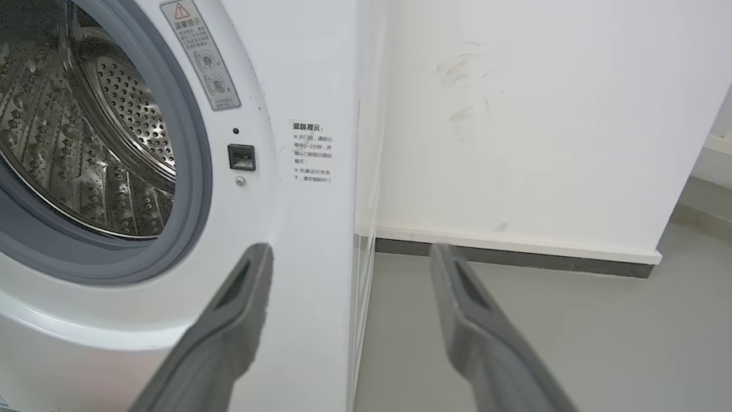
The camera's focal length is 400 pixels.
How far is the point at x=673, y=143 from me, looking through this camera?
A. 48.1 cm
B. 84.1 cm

B

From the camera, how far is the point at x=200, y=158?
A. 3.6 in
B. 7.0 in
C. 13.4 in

C

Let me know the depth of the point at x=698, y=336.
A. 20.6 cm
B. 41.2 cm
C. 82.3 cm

C

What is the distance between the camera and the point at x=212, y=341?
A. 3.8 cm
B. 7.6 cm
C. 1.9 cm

B

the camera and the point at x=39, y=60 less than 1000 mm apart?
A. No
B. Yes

B

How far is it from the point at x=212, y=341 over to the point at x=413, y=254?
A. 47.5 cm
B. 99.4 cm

B

